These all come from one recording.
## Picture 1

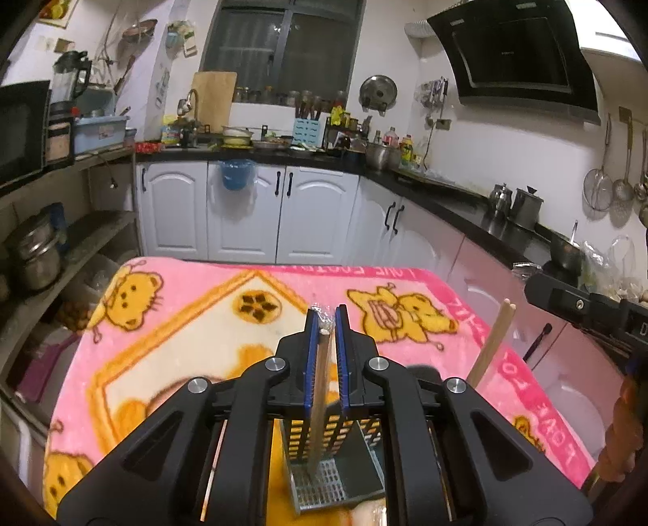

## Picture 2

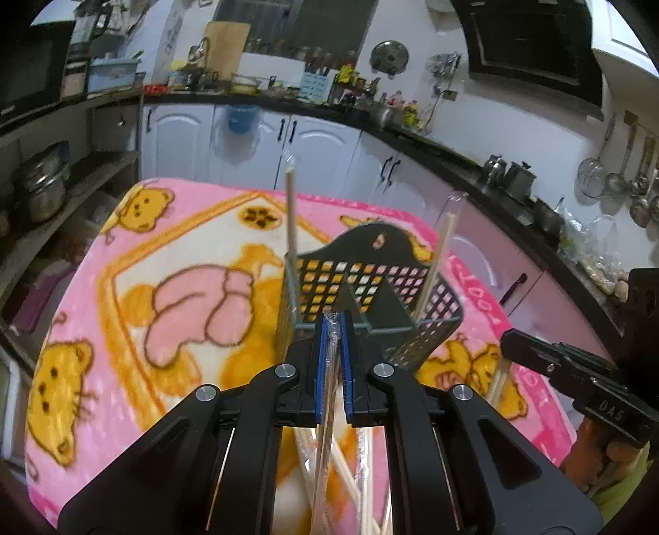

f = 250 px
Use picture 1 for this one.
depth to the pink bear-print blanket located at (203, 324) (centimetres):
36.2
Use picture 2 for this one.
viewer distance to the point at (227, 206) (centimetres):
49.4
